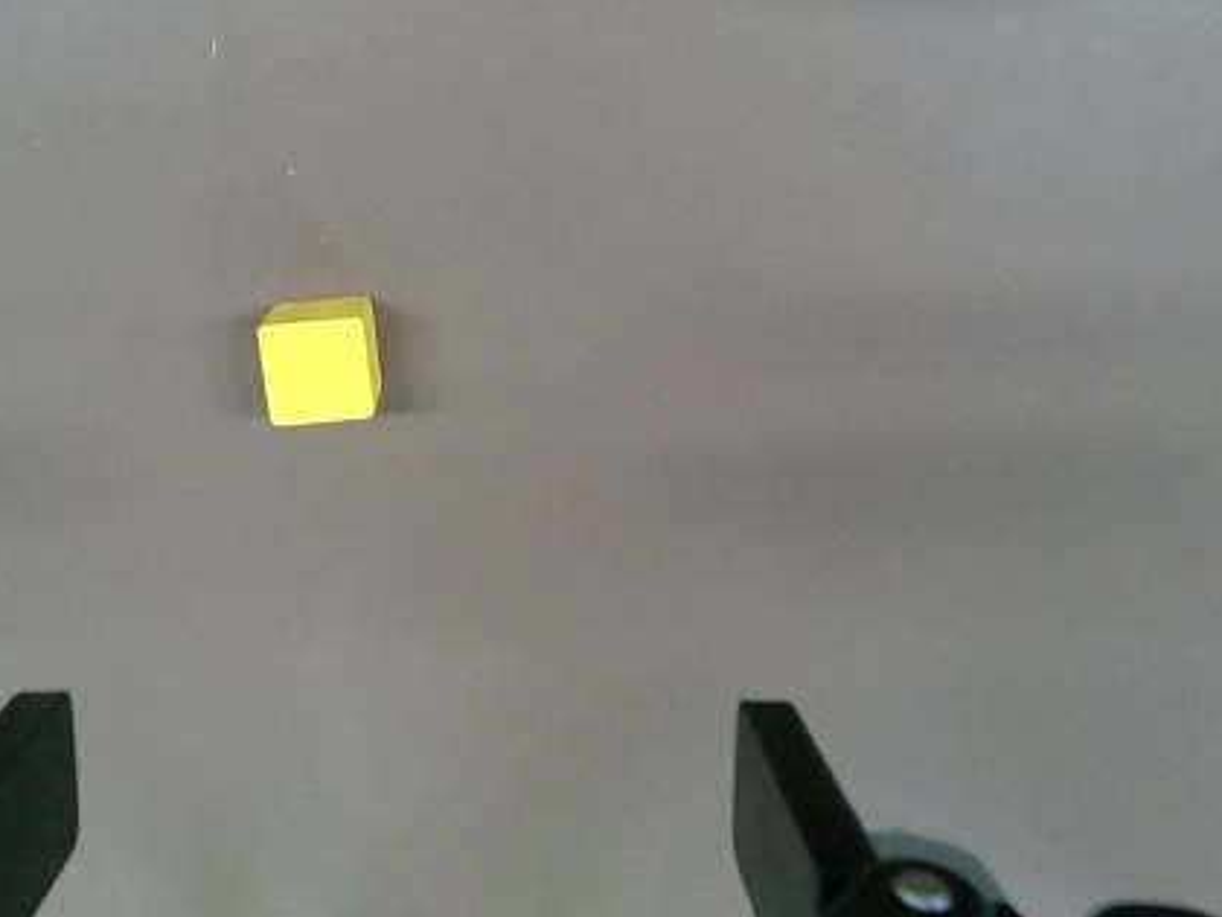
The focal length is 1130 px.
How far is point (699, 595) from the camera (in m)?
0.61
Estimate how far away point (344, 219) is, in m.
0.56
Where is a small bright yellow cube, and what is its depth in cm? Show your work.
Position in the image: (318, 344)
Edge pixels: (264, 367), (377, 356)
Size in the image = sqrt((377 - 264)^2 + (367 - 356)^2) = 114 px
Actual size ≈ 5.2 cm
Depth = focal length * actual size / size in the image = 1130 * 5.2 / 114 = 51.5 cm
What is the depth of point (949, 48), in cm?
54.0
